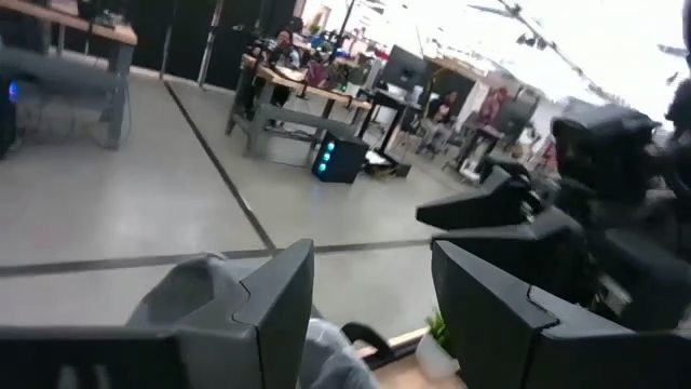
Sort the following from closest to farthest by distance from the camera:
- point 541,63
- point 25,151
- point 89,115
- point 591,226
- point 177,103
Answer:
point 591,226 → point 25,151 → point 89,115 → point 177,103 → point 541,63

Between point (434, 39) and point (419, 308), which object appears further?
point (434, 39)

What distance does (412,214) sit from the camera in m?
3.87

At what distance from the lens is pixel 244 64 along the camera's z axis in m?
3.50

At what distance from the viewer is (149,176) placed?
245.1 centimetres

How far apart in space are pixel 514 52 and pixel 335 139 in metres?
3.33

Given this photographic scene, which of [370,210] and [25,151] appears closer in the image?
[25,151]

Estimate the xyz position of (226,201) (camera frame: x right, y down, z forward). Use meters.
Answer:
(-0.896, 0.030, 2.577)

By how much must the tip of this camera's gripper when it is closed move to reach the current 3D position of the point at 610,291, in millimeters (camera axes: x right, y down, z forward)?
(123, 28, 65)

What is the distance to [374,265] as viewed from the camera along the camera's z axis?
8.669 ft

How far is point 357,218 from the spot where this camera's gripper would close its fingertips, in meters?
3.15

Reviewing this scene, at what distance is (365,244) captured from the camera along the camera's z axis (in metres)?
2.86

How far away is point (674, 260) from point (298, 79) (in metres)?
3.41

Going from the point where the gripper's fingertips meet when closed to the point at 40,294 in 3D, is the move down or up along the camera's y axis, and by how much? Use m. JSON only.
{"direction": "down", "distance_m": 0.369}

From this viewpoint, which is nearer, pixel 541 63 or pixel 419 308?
pixel 419 308

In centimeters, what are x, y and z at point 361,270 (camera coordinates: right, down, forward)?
(9.6, 52.0, 249.0)

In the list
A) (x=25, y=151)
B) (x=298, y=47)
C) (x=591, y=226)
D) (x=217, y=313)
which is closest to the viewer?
(x=217, y=313)

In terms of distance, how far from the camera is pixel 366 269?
2531mm

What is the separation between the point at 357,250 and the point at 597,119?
2568mm

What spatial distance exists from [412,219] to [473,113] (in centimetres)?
250.7

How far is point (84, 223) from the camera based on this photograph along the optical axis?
1817 mm

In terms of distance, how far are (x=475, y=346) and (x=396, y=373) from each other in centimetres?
59.9

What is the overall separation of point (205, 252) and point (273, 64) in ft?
7.11

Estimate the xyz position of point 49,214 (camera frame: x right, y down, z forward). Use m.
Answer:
(-1.530, 0.088, 1.771)

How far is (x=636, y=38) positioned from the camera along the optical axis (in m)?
4.37

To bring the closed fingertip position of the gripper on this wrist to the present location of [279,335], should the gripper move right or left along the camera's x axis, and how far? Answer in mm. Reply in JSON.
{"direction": "left", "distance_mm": 24}

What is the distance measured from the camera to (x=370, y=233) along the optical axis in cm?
308.1
